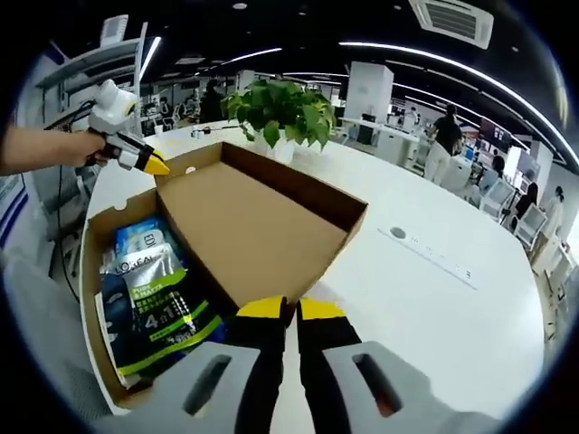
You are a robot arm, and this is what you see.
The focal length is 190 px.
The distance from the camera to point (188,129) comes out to 119cm.
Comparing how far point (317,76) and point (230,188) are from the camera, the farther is point (317,76).
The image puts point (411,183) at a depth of 65cm.
